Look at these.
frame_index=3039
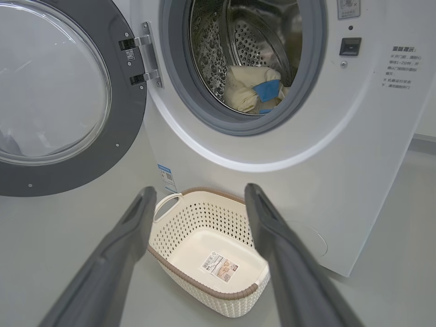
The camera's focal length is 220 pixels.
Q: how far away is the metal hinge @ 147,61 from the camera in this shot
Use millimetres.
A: 490 mm
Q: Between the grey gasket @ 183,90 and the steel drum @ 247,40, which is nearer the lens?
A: The grey gasket
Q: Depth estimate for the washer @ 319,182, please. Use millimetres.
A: 397 mm
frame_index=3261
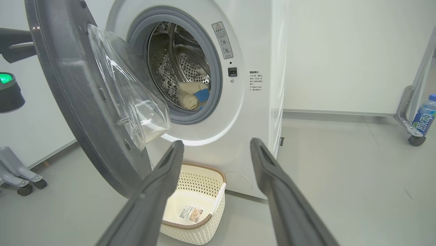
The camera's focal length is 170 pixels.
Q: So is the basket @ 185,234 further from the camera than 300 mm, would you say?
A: Yes
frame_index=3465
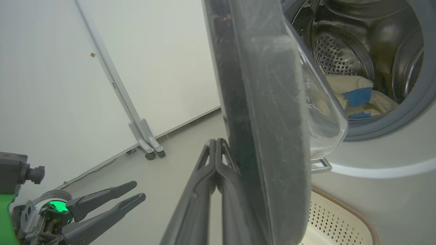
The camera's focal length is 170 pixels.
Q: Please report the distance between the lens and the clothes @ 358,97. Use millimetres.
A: 413 mm
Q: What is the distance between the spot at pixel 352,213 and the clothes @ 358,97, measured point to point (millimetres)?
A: 283 mm
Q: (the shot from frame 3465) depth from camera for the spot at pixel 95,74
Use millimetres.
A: 875 mm
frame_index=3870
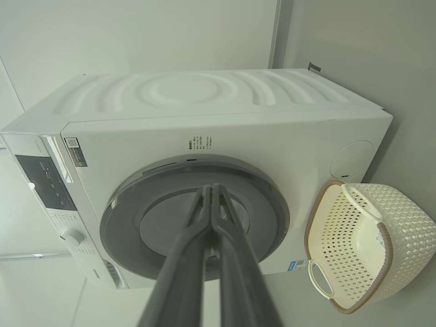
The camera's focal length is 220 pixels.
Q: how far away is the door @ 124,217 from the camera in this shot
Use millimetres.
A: 483 mm
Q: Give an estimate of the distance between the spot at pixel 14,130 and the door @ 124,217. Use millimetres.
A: 259 mm
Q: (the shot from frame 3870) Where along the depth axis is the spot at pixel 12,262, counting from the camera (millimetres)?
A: 1304 mm
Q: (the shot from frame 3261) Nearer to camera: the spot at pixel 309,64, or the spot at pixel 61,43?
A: The spot at pixel 61,43
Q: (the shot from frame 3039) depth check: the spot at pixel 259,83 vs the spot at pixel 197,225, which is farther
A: The spot at pixel 197,225
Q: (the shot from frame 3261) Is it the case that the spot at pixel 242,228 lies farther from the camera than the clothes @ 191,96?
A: No
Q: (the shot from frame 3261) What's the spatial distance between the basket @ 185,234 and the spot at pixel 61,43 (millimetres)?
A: 479 mm
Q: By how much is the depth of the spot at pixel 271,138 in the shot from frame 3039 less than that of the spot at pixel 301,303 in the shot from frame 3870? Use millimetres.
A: 612 mm
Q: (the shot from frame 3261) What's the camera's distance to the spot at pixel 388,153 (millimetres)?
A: 716 mm
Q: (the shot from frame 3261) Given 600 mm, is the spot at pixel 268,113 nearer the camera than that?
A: Yes
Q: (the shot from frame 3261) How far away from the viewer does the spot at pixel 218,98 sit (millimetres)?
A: 468 mm
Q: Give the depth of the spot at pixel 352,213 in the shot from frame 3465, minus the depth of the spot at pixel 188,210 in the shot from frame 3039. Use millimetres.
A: -231 mm
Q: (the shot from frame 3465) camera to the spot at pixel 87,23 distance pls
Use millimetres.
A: 791 mm
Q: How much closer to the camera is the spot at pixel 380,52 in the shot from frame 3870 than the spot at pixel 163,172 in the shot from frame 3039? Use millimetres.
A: 203 mm
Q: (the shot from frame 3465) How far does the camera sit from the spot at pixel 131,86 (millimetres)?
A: 982 mm
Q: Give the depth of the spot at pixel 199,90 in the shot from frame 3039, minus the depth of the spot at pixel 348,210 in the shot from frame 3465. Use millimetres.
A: 142 mm
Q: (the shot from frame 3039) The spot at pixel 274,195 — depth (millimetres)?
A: 479 mm
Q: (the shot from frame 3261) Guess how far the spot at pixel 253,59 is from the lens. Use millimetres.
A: 361 mm
